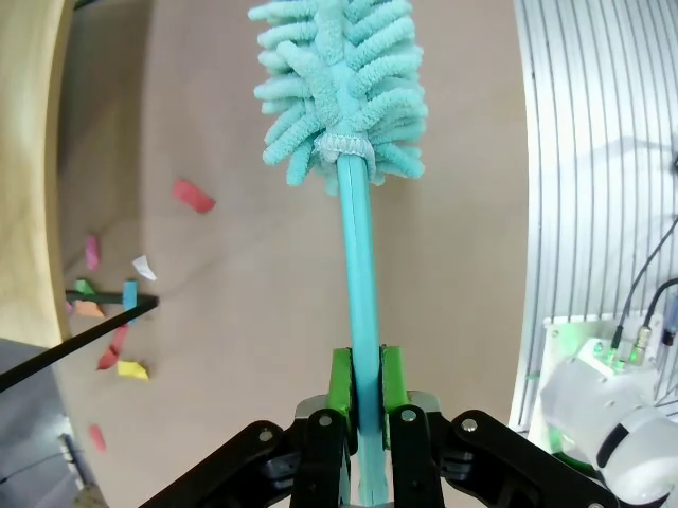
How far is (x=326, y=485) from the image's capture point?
78mm

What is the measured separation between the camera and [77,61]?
1.189 ft

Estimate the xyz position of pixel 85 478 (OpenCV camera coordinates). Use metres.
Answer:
(-1.488, 1.267, 1.601)

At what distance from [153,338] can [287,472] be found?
0.370 meters

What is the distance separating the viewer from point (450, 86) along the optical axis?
342mm

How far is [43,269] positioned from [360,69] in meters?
0.265

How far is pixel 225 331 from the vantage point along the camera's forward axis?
397mm

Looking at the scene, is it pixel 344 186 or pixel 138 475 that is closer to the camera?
pixel 344 186

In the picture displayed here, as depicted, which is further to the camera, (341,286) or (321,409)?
(341,286)

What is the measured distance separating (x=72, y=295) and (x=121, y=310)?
0.083m

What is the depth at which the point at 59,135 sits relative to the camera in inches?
14.97

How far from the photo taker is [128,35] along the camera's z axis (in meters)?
0.354

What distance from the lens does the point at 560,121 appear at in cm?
46.8

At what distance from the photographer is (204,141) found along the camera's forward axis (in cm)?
36.7

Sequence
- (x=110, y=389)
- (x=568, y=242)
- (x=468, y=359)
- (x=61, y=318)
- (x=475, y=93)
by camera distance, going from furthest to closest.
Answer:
(x=568, y=242)
(x=110, y=389)
(x=468, y=359)
(x=475, y=93)
(x=61, y=318)

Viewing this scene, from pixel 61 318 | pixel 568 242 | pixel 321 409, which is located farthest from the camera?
pixel 568 242

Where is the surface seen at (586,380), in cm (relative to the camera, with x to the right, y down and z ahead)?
(33.9, 16.8, 44.2)

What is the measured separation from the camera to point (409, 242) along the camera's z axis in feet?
1.210

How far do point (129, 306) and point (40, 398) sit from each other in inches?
77.02

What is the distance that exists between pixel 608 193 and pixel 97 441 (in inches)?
33.38

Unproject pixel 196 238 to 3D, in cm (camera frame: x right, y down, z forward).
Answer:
(-15.3, -2.3, 38.3)

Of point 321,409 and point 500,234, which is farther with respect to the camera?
point 500,234

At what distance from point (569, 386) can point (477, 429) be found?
1.604 feet
